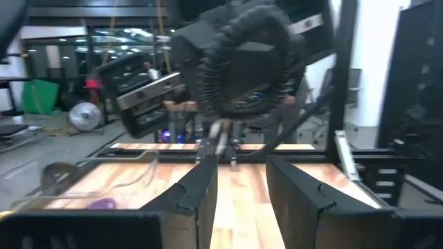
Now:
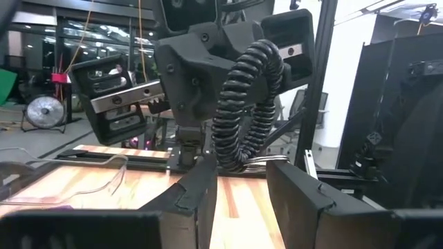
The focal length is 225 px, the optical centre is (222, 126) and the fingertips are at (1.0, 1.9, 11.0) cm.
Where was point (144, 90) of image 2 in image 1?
[165, 83]
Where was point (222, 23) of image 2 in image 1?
[232, 6]
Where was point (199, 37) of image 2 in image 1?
[211, 23]
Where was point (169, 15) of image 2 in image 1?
[182, 7]
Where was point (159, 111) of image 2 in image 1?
[180, 101]
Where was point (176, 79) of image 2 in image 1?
[193, 68]
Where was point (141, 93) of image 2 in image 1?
[162, 86]
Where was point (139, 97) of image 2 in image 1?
[161, 90]
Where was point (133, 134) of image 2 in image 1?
[160, 127]
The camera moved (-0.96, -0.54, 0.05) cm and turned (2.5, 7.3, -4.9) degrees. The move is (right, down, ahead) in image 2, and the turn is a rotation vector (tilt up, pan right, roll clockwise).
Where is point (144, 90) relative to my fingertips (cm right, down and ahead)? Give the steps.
Same point in image 1: (165, 83)
Lens distortion: small
Corrected for the turn = (165, 83) rotated by (-2.5, -7.3, 4.9) degrees = (138, 85)
Disparity in x = 138 - 144 = -6 px, too small to triangulate
Depth ≈ 15.7 cm
Right of the camera = (x - centre x) * depth / focal length = (144 - 222) * 15.7 / 225 = -5.4 cm
Down from the camera = (y - centre y) * depth / focal length = (90 - 126) * 15.7 / 225 = -2.5 cm
Offset = (right, down, depth) - fingertips = (-5.4, -2.5, 15.7) - (1.0, 1.9, 11.0) = (-6.4, -4.4, 4.7) cm
Would the fingertips close on that exact spot? no
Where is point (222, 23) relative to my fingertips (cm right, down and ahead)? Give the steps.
Same point in image 1: (232, 6)
Lens distortion: small
Corrected for the turn = (232, 6) rotated by (-2.5, -7.3, 4.9) degrees = (213, 18)
Disparity in x = 213 - 222 = -9 px, too small to triangulate
Depth ≈ 19.0 cm
Right of the camera = (x - centre x) * depth / focal length = (222 - 222) * 19.0 / 225 = 0.0 cm
Down from the camera = (y - centre y) * depth / focal length = (23 - 126) * 19.0 / 225 = -8.7 cm
Offset = (right, down, depth) - fingertips = (0.0, -8.7, 19.0) - (1.0, 1.9, 11.0) = (-1.0, -10.6, 8.0) cm
Would the fingertips close on that exact spot? no
